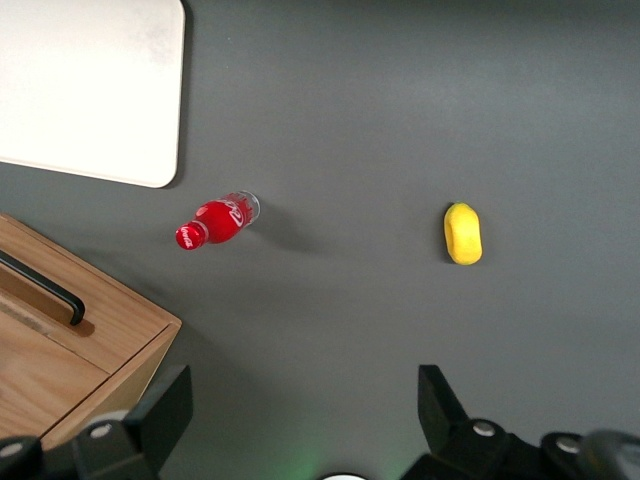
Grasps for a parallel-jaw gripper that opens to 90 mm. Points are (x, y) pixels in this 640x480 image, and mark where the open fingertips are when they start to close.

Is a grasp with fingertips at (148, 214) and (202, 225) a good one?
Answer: No

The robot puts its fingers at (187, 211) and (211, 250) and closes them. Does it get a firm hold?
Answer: Yes

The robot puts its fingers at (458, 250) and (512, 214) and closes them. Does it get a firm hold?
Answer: No

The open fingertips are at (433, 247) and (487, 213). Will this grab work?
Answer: Yes

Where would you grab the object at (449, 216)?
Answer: [[438, 235], [482, 230]]

